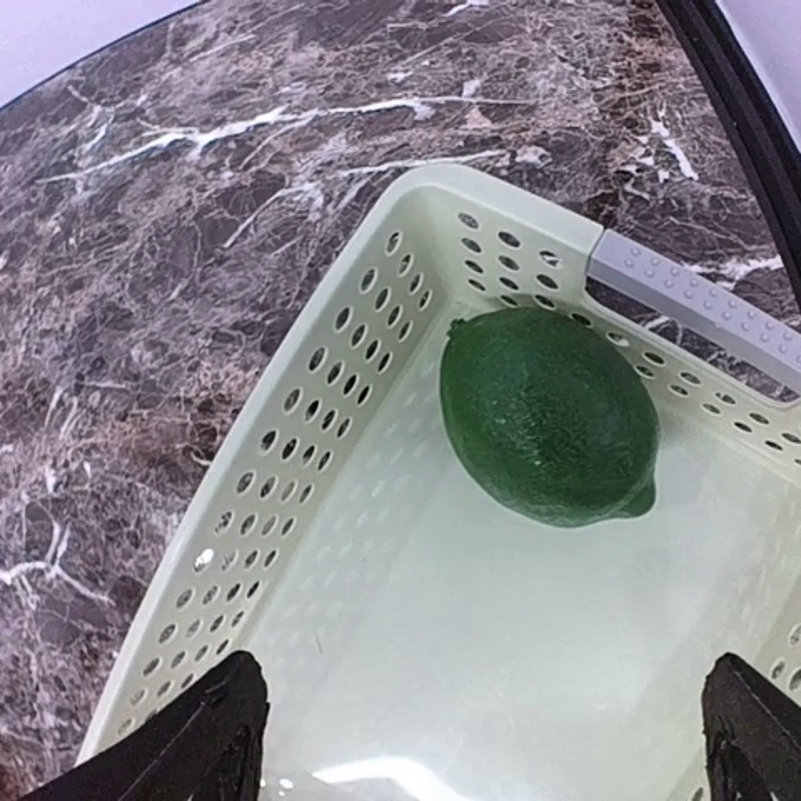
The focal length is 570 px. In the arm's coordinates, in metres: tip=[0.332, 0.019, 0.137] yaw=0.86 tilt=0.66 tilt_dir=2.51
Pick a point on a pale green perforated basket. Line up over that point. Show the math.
Pale green perforated basket: at (456, 649)
Where the gripper would land: (506, 600)
Error right in the image ≈ -0.020 m
Error up in the image ≈ -0.021 m
Image right, in the arm's axes = (cos(yaw), sin(yaw)) = (cos(0.86), sin(0.86)) = (0.652, 0.758)
Image up, in the arm's axes = (-sin(yaw), cos(yaw)) = (-0.758, 0.652)
Move = error right × image right + error up × image up = -0.020 × (0.652, 0.758) + (-0.021) × (-0.758, 0.652) = (0.003, -0.029) m
Goal = tip + move = (0.332, 0.019) + (0.003, -0.029) = (0.335, -0.010) m
Length of the move = √(0.003² + (-0.029)²) = 0.029 m
Lined up already (within 0.02 m)? 0.029 ≥ 0.02, so no
